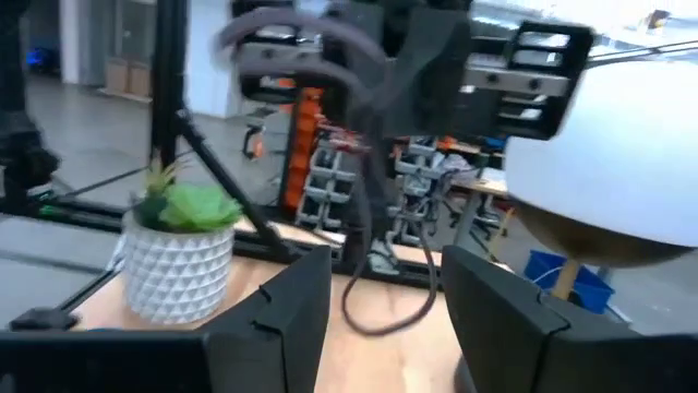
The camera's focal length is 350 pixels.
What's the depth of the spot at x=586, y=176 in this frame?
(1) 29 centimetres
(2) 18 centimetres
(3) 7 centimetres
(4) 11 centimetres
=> 1
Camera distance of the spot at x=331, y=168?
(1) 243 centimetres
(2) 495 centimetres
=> 1
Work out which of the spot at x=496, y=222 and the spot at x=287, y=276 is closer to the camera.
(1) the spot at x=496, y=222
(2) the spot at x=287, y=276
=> 2
